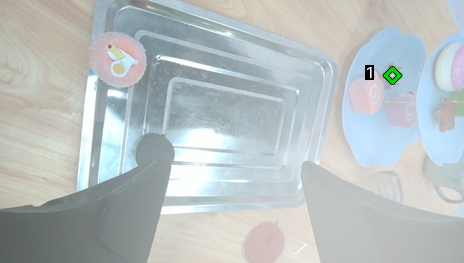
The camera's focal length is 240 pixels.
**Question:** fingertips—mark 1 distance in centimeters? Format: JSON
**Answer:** {"estimate_cm": 43.5}

